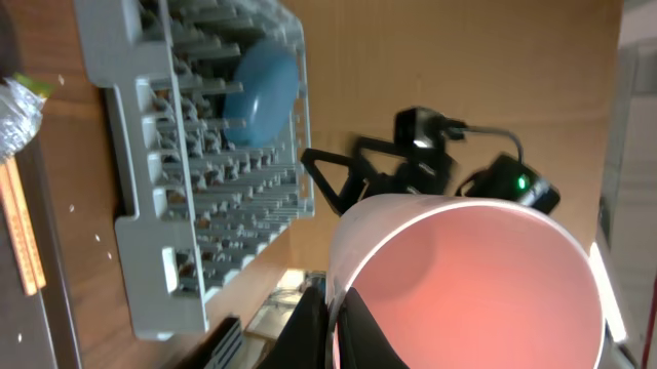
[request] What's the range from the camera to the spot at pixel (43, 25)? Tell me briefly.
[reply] From the lens, the spot at pixel (43, 25) is about 12.3 inches away.
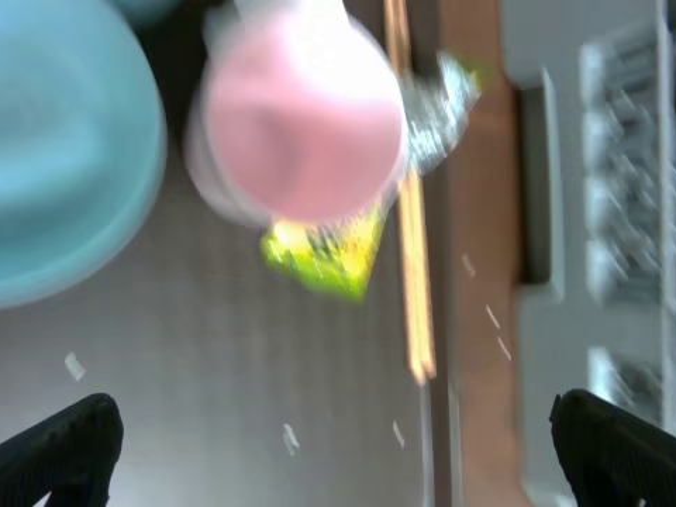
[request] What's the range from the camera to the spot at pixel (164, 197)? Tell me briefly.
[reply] From the lens, the spot at pixel (164, 197) is about 8.3 inches away.
